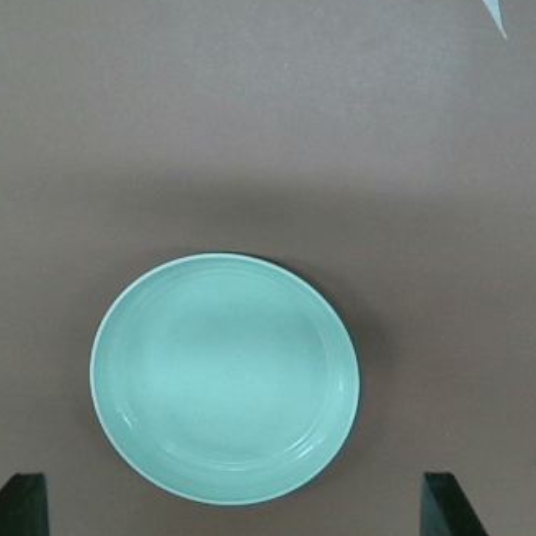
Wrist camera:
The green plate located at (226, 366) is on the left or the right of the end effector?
left

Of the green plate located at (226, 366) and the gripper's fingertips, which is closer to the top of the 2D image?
the green plate located at (226, 366)

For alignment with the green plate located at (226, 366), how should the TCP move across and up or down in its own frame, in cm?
2.8 to the left, then 5.7 down

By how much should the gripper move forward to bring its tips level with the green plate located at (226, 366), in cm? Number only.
31.6

